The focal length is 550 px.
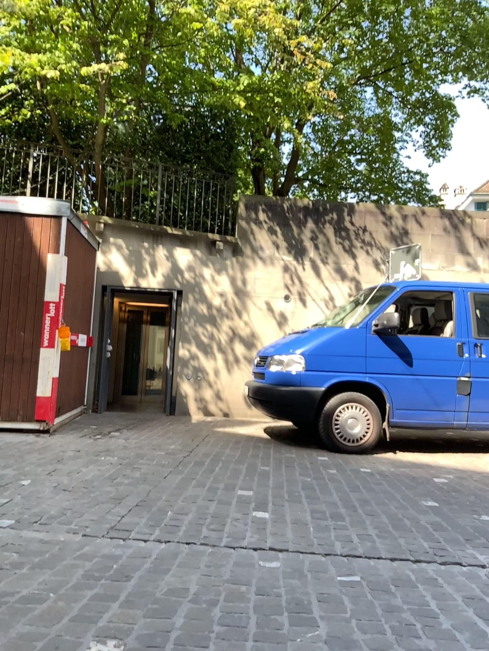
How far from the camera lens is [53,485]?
3498mm

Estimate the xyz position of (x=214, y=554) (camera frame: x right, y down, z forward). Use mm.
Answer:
(-139, 1019, 2408)

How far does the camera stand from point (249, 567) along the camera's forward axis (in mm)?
2250

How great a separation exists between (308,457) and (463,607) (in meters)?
2.94

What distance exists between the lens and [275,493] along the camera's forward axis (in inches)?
143

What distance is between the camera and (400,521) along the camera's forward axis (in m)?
3.17

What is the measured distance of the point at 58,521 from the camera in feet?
9.09

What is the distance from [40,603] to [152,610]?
0.37 metres

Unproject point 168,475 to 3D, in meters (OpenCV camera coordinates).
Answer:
(-0.57, 1.11, 3.98)

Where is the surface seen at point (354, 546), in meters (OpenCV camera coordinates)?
(0.53, 1.08, 2.65)

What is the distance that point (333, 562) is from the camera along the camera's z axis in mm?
2398

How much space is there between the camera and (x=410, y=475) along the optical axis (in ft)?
14.3

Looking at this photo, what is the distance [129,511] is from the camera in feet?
9.99

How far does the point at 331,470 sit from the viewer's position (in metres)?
4.41
